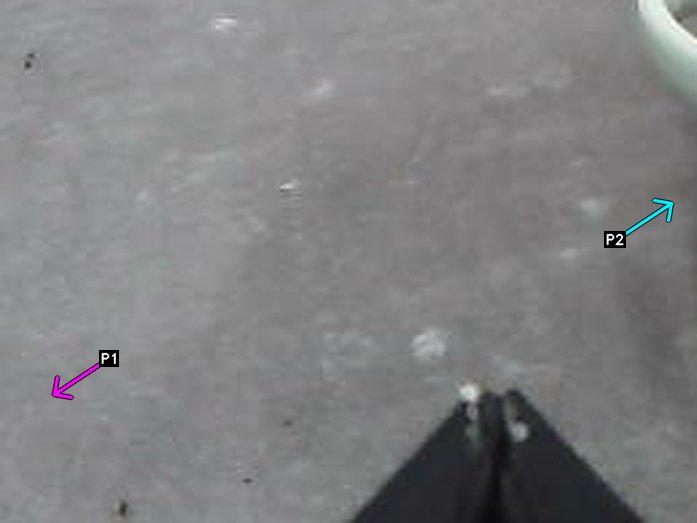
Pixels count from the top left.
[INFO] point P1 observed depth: 33.8 cm
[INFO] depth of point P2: 36.1 cm
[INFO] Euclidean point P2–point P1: 18.3 cm
